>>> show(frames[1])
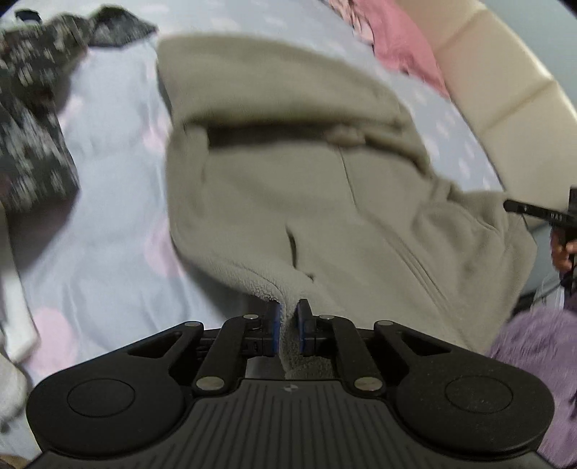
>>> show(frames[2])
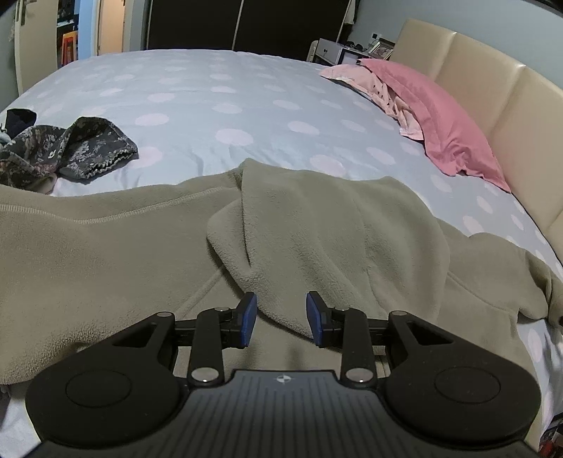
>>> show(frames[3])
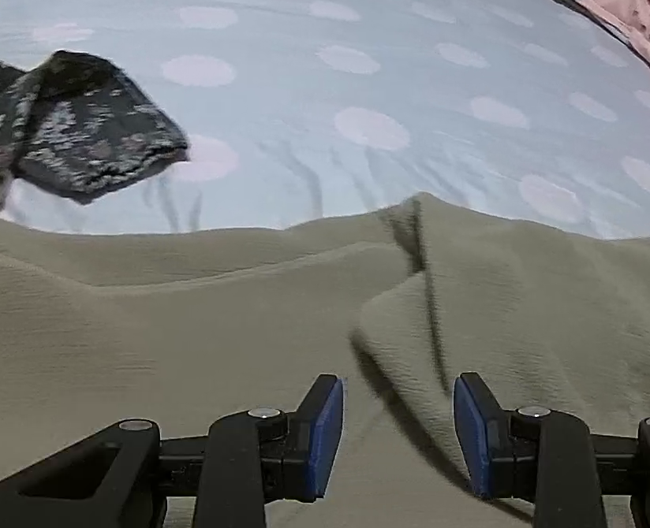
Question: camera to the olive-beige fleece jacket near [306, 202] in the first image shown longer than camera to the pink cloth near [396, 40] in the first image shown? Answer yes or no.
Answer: no

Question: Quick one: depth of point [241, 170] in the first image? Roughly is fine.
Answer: around 325mm

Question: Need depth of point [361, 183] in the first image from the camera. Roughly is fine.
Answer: around 410mm

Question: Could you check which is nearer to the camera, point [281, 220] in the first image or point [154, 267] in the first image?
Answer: point [154, 267] in the first image

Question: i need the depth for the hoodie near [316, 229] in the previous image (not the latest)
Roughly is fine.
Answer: around 271mm

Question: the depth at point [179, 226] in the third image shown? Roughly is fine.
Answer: around 397mm

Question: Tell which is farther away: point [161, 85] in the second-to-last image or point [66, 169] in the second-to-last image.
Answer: point [161, 85] in the second-to-last image

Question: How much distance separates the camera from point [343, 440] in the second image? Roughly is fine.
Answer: around 39mm

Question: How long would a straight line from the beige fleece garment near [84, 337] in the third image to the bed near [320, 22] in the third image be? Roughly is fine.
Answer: around 564mm

